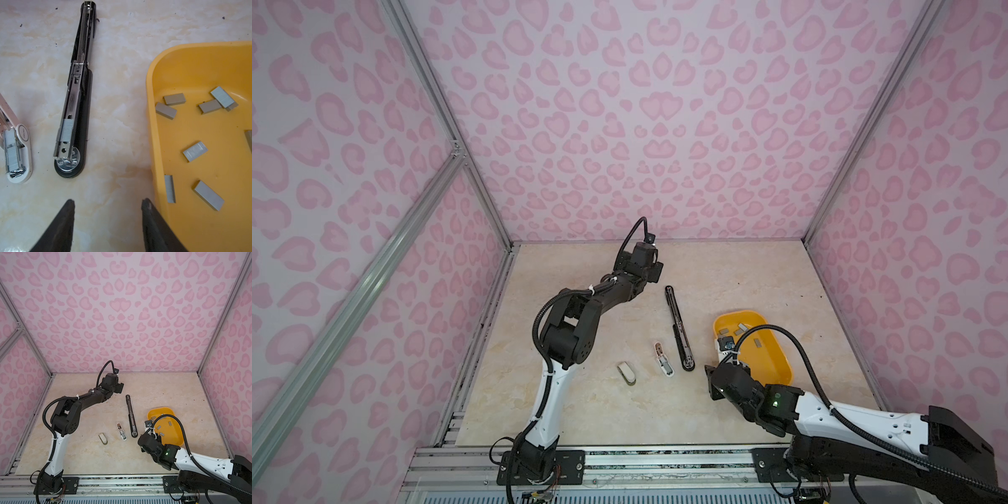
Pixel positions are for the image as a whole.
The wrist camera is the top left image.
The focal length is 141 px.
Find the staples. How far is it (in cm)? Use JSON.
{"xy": [195, 151], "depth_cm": 16.5}
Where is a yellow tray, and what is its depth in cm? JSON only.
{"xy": [150, 109], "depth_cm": 12.4}
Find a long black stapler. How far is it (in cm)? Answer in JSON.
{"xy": [74, 109], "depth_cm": 17.2}
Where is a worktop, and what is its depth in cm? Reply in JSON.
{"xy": [113, 54], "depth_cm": 24.2}
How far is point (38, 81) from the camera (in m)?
0.230
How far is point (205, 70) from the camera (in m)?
0.171
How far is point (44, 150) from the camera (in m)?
0.185
